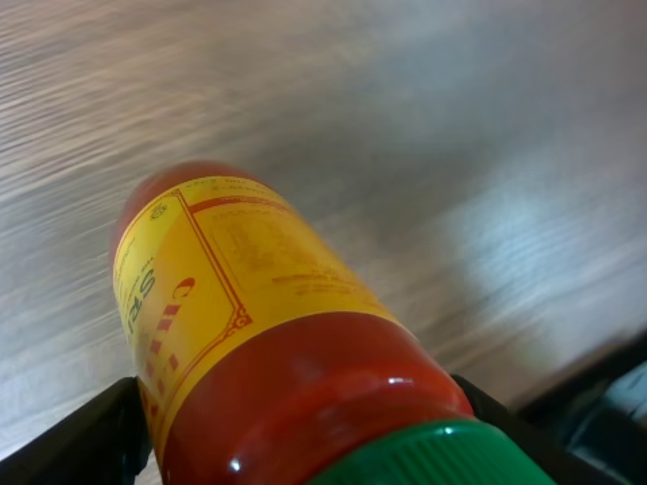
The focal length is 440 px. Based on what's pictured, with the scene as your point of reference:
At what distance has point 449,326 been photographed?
0.354 meters

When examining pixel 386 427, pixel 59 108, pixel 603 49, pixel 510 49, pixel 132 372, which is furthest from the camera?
pixel 603 49

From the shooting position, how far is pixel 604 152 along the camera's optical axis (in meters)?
0.357

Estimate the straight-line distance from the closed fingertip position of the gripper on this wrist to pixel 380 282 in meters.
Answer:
0.222

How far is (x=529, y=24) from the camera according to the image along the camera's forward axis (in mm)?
290

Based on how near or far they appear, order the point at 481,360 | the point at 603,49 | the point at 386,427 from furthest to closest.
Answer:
1. the point at 481,360
2. the point at 603,49
3. the point at 386,427

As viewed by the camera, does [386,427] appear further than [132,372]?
No

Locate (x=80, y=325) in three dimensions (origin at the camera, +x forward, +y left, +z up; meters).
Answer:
(0.238, 0.138, -0.047)

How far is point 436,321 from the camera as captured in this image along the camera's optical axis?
346 mm

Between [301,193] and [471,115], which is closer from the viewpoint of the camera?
[301,193]

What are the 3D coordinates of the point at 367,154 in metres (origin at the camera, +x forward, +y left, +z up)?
(0.275, -0.027, 0.055)

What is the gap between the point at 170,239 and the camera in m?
0.099

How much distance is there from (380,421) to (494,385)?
380mm

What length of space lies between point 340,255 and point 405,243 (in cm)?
4.9

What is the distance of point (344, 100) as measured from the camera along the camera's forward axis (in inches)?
10.12

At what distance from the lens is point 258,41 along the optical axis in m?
0.227

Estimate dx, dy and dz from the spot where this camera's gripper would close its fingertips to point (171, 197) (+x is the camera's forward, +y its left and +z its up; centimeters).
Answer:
(1.5, 3.1, 4.6)

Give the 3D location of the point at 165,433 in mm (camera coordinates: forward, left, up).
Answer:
(75, 28, -34)

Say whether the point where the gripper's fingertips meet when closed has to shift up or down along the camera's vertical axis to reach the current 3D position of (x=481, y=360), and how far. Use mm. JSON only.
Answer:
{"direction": "down", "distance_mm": 67}

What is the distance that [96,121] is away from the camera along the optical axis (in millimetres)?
209

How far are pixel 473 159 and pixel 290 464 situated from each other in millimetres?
284

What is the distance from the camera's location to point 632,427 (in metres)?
0.397

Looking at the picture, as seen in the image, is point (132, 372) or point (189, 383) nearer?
point (189, 383)

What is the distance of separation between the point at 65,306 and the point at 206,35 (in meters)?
0.164

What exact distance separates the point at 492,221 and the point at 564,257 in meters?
0.094

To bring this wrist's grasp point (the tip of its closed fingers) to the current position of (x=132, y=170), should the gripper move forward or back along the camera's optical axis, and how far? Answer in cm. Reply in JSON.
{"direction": "forward", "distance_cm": 12.8}

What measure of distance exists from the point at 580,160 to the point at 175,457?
0.369m
